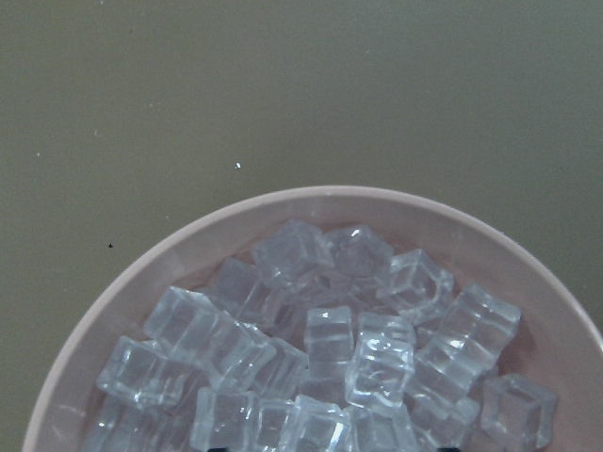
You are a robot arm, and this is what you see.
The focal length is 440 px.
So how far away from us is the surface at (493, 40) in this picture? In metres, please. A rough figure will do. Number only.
0.27
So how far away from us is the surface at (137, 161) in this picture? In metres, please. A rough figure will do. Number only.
0.24
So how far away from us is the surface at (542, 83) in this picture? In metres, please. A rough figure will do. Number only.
0.27
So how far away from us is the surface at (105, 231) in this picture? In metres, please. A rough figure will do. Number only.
0.24
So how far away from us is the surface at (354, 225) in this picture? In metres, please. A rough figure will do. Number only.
0.18
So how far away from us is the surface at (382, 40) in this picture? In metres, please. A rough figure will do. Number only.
0.26
